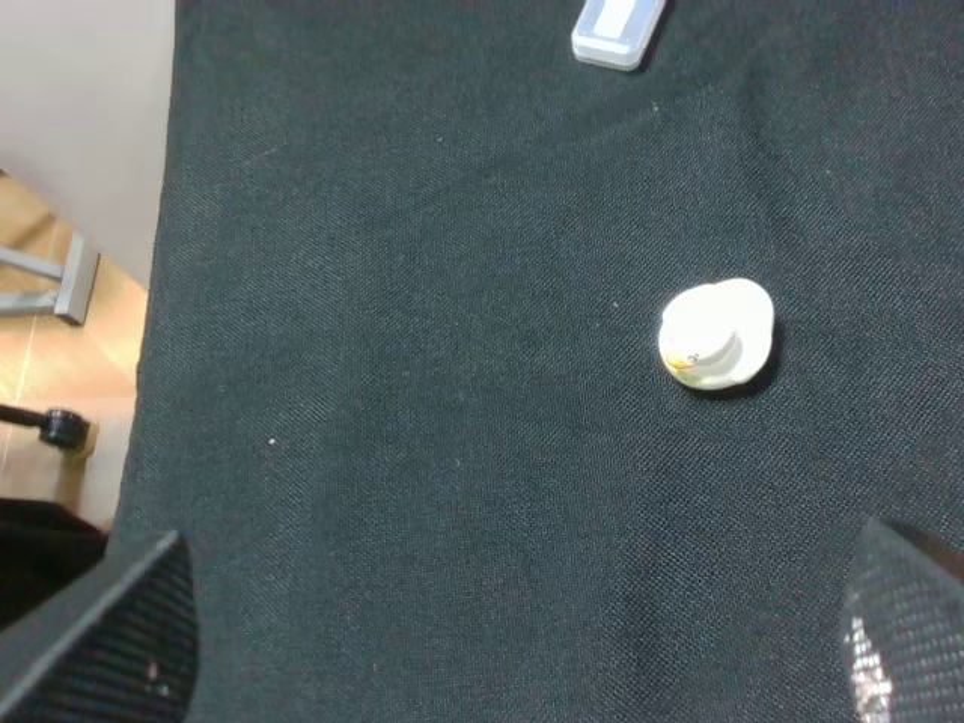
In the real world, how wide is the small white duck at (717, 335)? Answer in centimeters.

5.0

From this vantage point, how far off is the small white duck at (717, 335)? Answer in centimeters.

36.2

